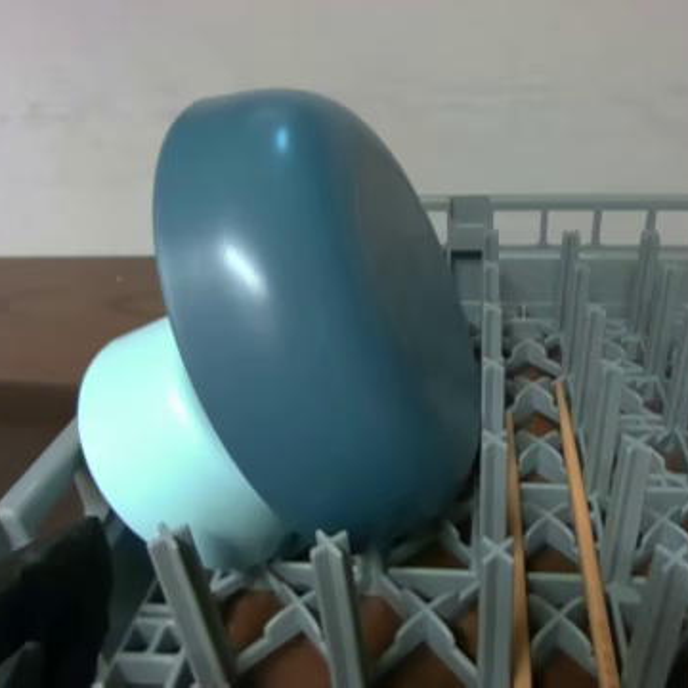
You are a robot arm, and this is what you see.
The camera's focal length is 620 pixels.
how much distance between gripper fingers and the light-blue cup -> 0.161 m
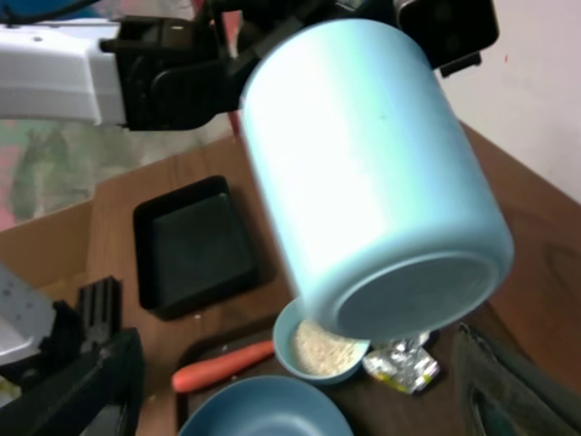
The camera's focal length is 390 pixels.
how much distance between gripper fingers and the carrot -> 0.450 m
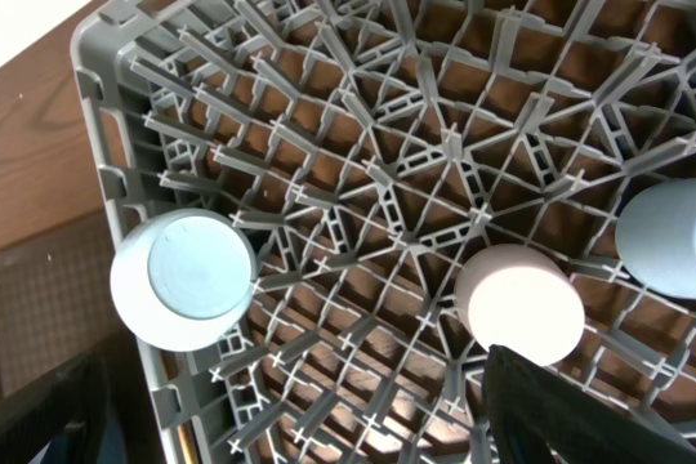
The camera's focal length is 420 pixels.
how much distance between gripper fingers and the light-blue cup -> 0.241 m
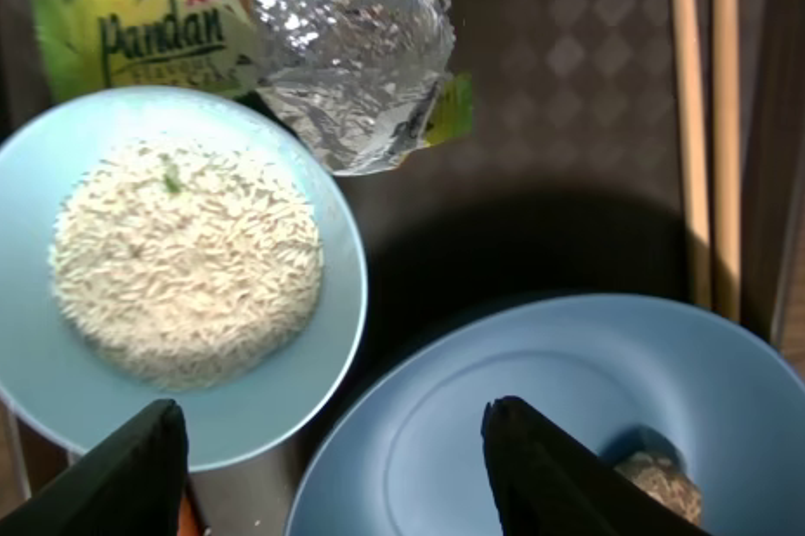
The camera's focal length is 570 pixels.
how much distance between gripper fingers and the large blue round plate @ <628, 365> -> 0.173 m
